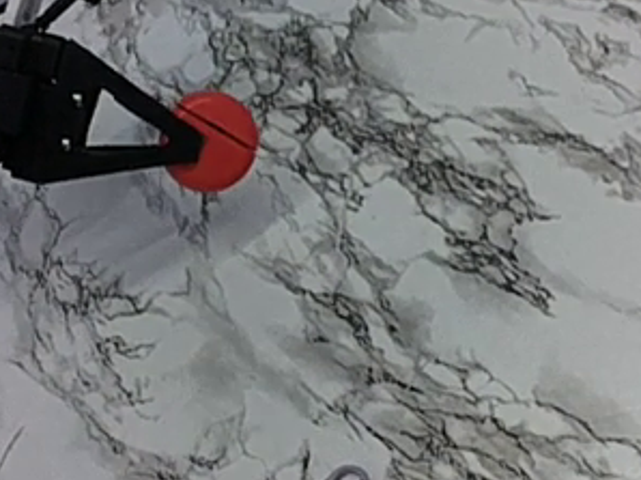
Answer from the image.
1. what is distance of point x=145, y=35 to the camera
Approx. 54.9 centimeters
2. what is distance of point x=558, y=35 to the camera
Approx. 45.2 centimeters
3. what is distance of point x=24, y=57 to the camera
Approx. 30.4 centimeters
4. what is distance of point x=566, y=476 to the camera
Approx. 30.3 centimeters
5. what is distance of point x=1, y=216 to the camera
Approx. 47.5 centimeters
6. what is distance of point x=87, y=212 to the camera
Approx. 45.8 centimeters
